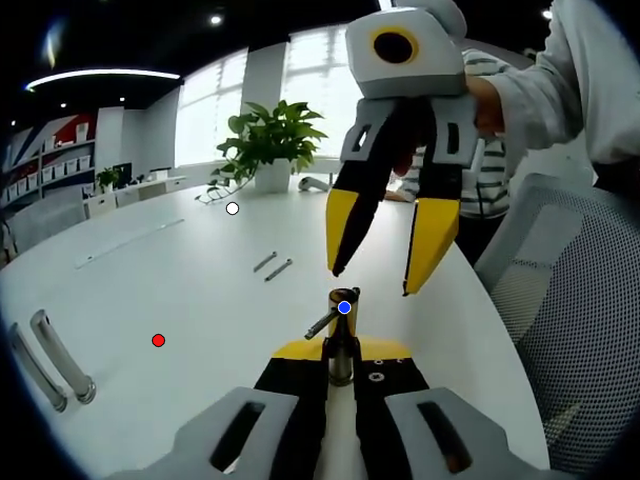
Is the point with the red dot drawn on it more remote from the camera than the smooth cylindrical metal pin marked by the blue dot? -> Yes
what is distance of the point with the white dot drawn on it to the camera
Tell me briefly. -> I'd estimate 55.8 centimeters.
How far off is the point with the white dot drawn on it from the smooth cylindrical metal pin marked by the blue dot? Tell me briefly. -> Around 53.6 centimeters.
